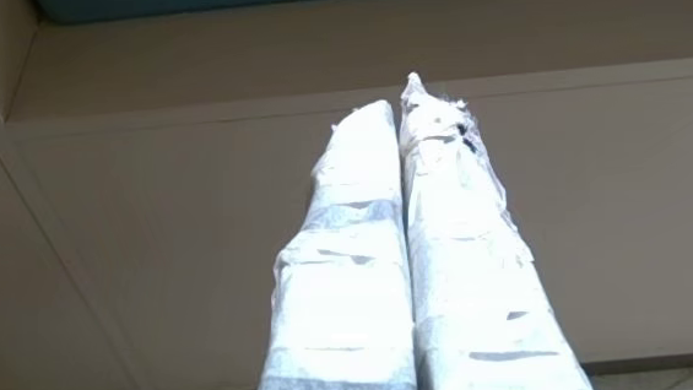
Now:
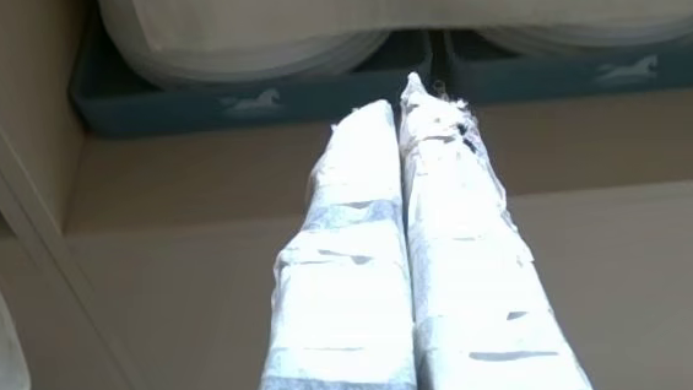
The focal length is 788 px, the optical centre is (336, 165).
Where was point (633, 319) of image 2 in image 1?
[662, 238]
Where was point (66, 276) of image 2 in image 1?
[14, 177]
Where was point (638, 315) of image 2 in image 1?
[668, 234]
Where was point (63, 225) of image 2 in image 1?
[7, 112]
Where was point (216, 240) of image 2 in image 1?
[184, 130]
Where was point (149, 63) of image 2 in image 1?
out of view
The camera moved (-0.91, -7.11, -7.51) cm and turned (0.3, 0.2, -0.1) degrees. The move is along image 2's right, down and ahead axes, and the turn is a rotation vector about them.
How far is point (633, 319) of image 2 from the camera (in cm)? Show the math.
Match in image 1: (662, 238)
Lens distortion: small
With the camera's turn undone = (662, 238) rotated by (-0.3, -0.2, 0.1) degrees = (659, 243)
Disparity in y = 243 − 319 = -76 px
Pixels from centre = 243 − 165 = 78 px
Depth = (focal length × move down − pixels from centre × move ahead) ÷ disparity = (788 × (-7.11) − 78 × (-7.51)) ÷ (-76) = (-5602.68 − (-585.78)) ÷ (-76) = -5016.9 ÷ (-76) = 66.0 cm
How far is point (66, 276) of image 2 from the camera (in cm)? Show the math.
Match in image 1: (14, 177)
Lens distortion: small
With the camera's turn undone = (14, 177) rotated by (-0.3, -0.2, 0.1) degrees = (11, 181)
Disparity in y = 181 − 276 = -95 px
Pixels from centre = 181 − 165 = 16 px
Depth = (focal length × move down − pixels from centre × move ahead) ÷ disparity = (788 × (-7.11) − 16 × (-7.51)) ÷ (-95) = (-5602.68 − (-120.16)) ÷ (-95) = -5482.52 ÷ (-95) = 57.7 cm
